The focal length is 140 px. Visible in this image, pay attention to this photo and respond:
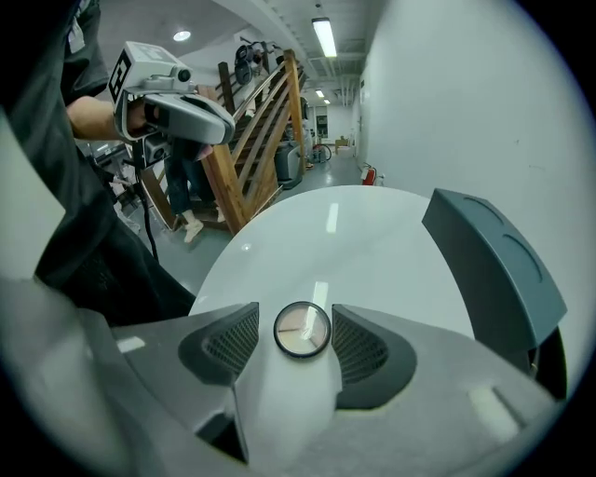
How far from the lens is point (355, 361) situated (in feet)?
0.223

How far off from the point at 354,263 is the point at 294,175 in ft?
7.720

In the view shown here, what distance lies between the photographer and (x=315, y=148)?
339.8 centimetres

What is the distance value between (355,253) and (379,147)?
1.814m

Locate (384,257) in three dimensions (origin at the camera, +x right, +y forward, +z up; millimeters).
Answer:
(122, 171, -28)

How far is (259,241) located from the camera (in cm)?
22.3

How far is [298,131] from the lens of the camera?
2286 mm

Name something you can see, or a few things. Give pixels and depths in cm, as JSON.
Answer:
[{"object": "round compact", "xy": [303, 331], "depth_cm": 10.7}]

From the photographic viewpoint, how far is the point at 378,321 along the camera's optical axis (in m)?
0.067

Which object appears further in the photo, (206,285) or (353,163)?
(353,163)

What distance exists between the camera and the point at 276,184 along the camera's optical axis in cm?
204.7

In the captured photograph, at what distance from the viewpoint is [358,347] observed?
0.068 metres

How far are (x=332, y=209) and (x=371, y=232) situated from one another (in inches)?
3.60

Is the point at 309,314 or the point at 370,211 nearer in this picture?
the point at 309,314

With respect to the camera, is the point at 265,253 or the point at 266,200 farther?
the point at 266,200

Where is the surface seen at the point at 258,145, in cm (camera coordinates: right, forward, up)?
(-39.8, 135.8, 99.9)

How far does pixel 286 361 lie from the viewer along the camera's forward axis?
9.9cm

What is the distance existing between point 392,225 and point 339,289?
15.9 cm
